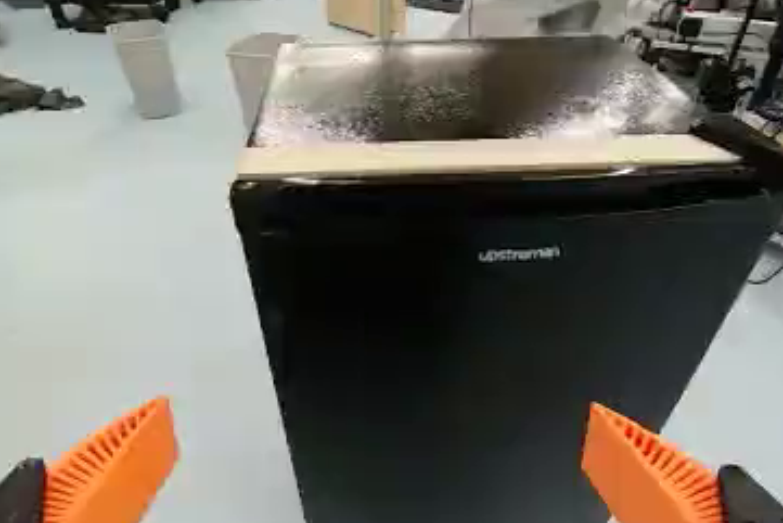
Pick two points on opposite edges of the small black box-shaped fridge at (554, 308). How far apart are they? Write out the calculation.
True size ≈ 45.9 cm
Edge pixels: (260, 323), (735, 299)
Size in pixels = sqrt((735 - 260)^2 + (323 - 299)^2) = 476 px
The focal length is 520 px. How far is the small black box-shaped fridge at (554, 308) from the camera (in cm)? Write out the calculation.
Depth = focal length * true size / size in pixels = 520 * 45.9 / 476 = 50.1 cm
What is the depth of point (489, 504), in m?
0.73
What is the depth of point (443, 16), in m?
4.16
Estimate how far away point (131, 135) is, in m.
2.44
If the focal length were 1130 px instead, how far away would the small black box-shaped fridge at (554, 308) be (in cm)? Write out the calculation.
Depth = focal length * true size / size in pixels = 1130 * 45.9 / 476 = 109.0 cm
